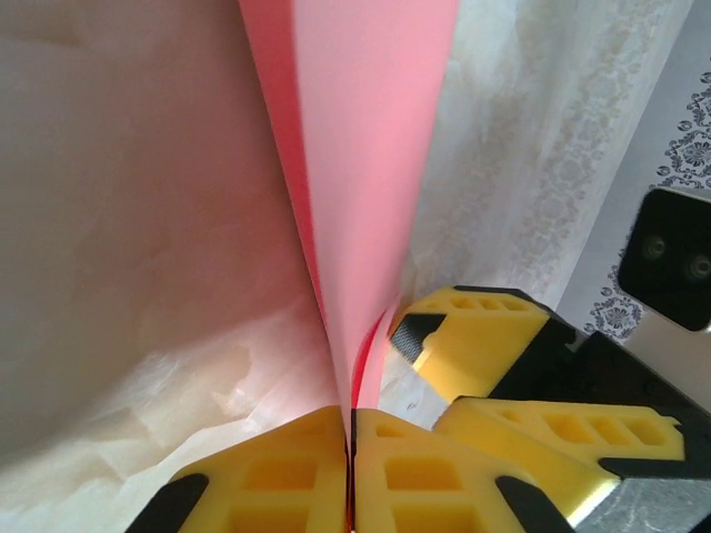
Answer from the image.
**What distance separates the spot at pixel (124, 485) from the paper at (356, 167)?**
Approximately 3.5 inches

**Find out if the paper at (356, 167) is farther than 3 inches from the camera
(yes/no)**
Yes

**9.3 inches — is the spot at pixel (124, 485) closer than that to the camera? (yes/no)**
Yes

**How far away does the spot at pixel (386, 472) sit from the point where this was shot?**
Approximately 2.7 inches

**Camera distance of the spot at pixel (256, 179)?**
Approximately 3.6 inches

